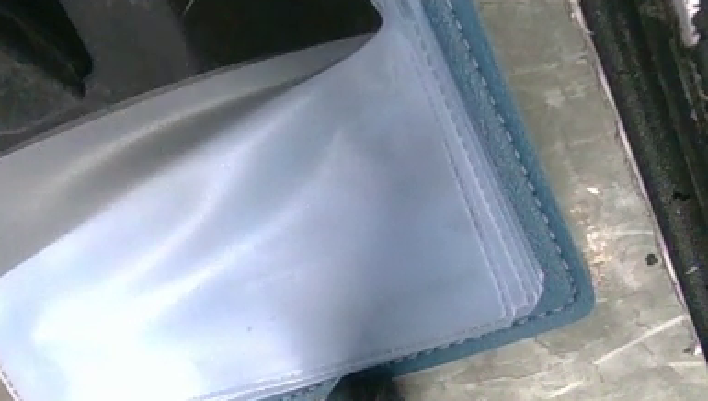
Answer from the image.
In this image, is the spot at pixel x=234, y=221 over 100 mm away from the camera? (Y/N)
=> Y
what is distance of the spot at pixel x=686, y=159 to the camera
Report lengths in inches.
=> approx. 4.6 in
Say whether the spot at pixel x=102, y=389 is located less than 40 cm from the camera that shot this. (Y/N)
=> Y
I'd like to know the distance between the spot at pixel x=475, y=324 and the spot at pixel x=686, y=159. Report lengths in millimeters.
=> approx. 43 mm
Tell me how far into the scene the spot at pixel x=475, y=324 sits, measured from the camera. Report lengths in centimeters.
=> approx. 13.4 cm
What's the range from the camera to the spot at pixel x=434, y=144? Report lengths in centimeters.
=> approx. 12.2 cm
